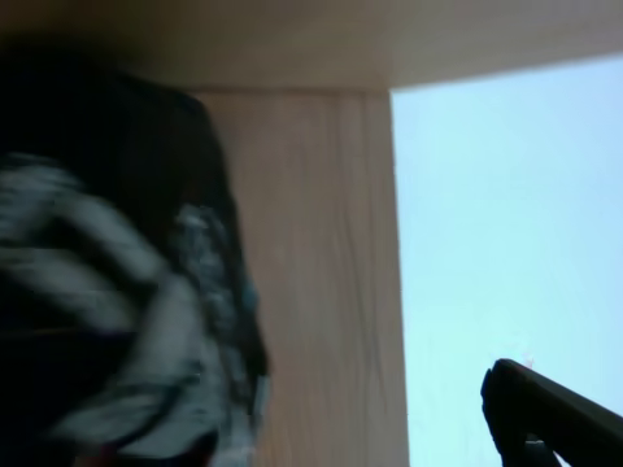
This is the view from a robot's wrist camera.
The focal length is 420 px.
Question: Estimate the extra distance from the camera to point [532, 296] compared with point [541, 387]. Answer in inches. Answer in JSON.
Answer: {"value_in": 17.4}

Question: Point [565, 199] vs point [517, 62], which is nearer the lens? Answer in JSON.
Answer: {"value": "point [517, 62]"}

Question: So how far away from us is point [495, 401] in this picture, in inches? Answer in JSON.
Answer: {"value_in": 3.7}

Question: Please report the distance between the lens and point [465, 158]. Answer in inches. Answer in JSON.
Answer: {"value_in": 20.8}

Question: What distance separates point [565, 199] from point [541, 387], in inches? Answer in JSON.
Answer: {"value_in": 18.4}

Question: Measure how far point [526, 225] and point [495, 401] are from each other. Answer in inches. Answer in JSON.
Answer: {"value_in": 18.3}

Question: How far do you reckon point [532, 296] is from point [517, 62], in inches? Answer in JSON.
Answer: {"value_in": 10.8}

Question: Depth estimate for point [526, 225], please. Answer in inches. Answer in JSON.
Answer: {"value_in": 20.0}

